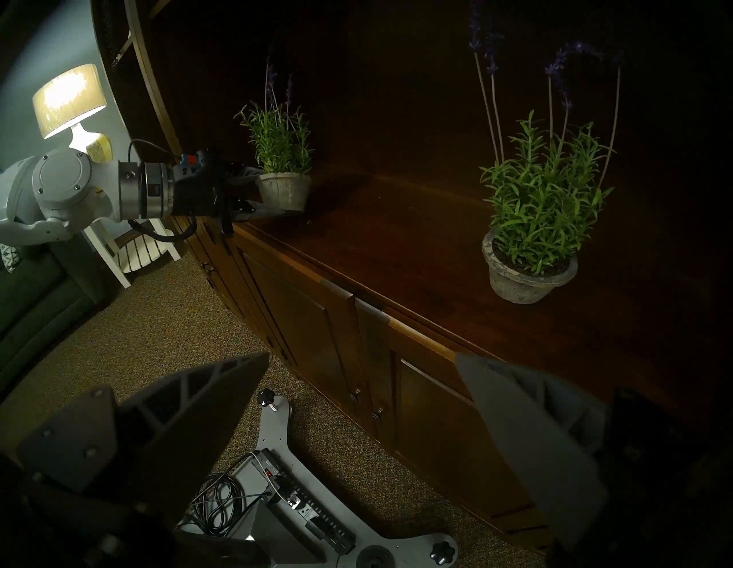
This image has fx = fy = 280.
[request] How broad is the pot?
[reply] 81 millimeters
